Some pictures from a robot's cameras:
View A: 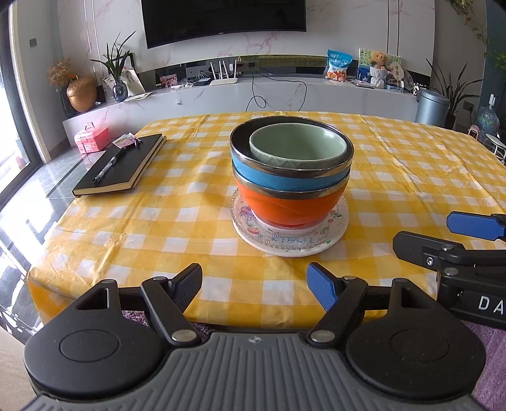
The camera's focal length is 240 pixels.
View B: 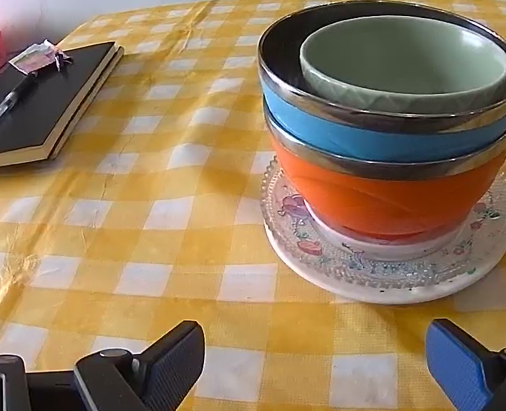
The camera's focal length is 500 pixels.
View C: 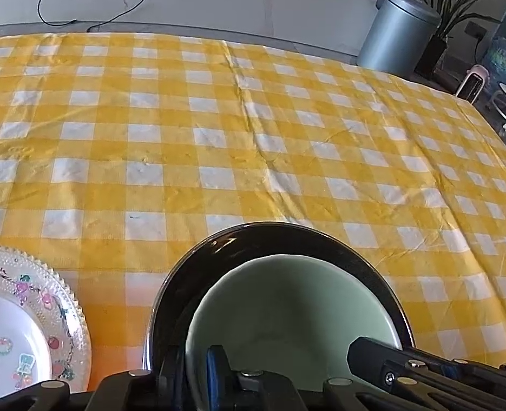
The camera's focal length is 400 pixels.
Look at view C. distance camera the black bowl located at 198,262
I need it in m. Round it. 0.16 metres.
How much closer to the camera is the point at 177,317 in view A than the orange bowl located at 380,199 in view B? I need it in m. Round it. 0.13 metres.
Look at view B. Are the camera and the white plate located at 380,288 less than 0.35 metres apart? Yes.
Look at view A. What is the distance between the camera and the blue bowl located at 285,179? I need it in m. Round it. 0.19 metres.
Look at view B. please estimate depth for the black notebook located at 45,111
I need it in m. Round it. 0.40 metres.
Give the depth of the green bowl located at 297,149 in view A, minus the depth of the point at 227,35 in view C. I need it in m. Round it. -1.23 metres.
